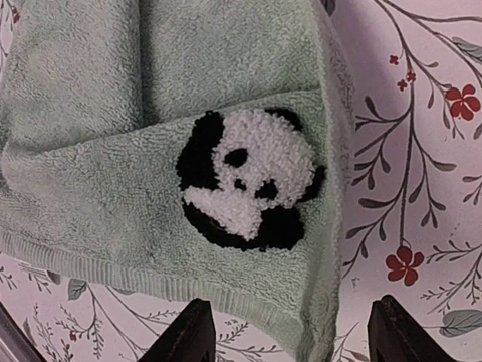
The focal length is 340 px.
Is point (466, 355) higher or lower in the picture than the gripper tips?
lower
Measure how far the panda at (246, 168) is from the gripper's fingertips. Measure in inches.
2
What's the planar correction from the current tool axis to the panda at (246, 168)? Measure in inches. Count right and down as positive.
-1, -1
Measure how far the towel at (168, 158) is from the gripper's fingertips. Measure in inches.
3
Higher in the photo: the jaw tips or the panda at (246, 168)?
the panda at (246, 168)
